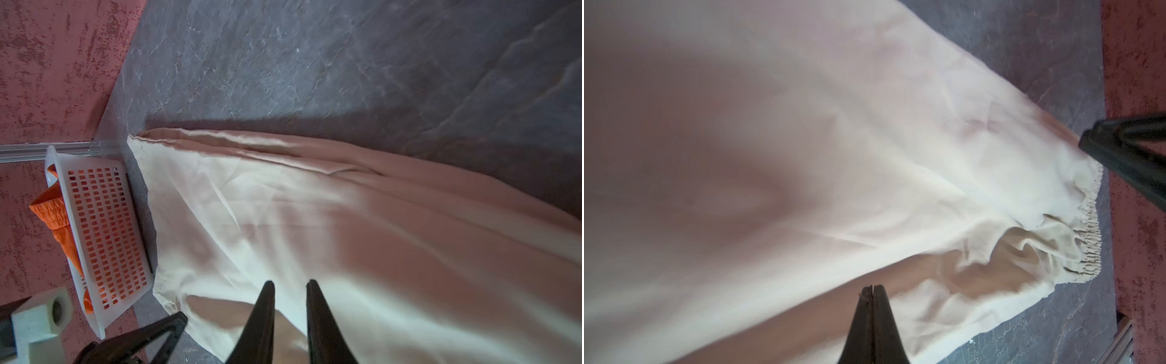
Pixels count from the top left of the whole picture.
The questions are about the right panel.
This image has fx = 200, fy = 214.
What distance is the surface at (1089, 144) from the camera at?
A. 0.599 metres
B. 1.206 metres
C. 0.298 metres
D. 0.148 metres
D.
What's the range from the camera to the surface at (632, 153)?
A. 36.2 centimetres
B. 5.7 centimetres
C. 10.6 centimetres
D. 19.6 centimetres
C.
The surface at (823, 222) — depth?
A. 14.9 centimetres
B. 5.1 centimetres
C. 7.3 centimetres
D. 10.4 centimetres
A.
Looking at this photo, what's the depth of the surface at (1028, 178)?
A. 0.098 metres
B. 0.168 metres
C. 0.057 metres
B.
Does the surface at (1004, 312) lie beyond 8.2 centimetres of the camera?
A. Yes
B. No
A.
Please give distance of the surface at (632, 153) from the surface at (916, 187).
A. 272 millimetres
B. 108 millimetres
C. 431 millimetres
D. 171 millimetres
D.
